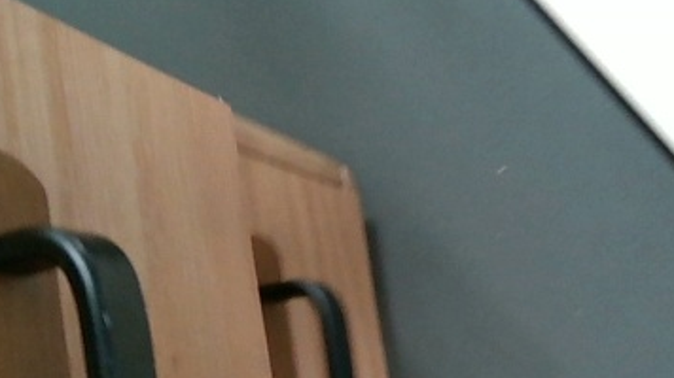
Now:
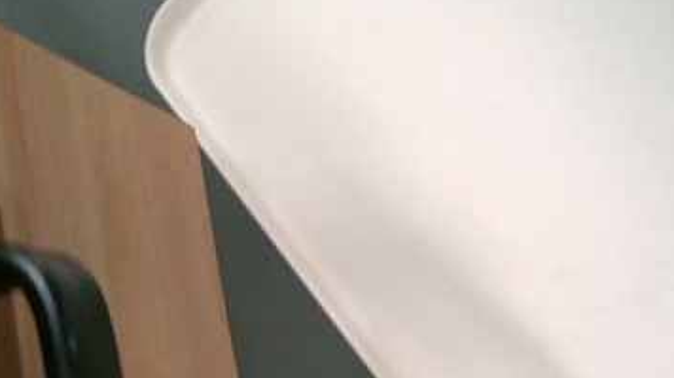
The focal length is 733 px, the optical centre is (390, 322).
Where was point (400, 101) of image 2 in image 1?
out of view
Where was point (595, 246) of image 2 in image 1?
out of view
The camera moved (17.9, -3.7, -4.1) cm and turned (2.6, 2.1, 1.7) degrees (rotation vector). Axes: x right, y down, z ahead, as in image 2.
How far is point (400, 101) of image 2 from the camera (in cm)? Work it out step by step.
In image 1: out of view, so can't triangulate
Estimated depth ≈ 38.7 cm
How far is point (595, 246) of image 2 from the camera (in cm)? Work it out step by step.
In image 1: out of view, so can't triangulate
Estimated depth ≈ 35.0 cm
